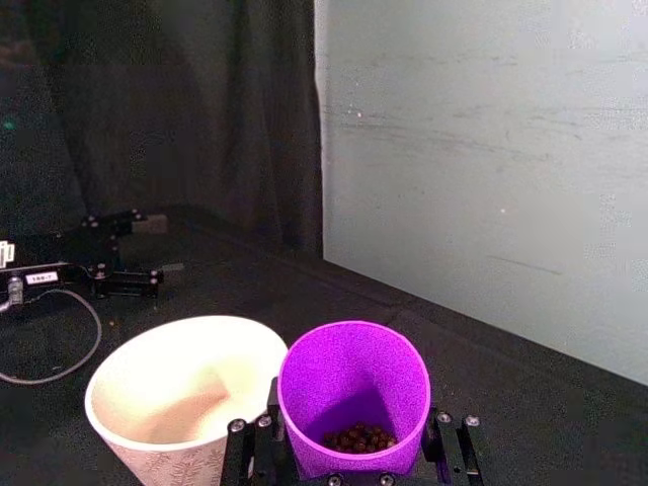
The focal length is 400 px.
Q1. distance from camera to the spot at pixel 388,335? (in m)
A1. Roughly 0.156 m.

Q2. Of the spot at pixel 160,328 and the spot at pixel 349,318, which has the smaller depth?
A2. The spot at pixel 160,328, by the look of it.

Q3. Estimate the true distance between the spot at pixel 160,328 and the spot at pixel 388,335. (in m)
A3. My estimate is 0.227 m.

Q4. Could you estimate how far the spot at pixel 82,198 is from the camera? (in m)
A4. It's about 0.773 m away.

